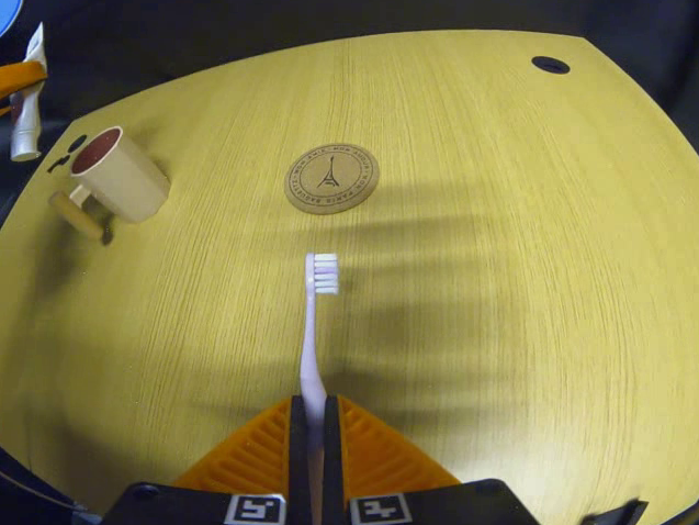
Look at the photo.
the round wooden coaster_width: 0.090m
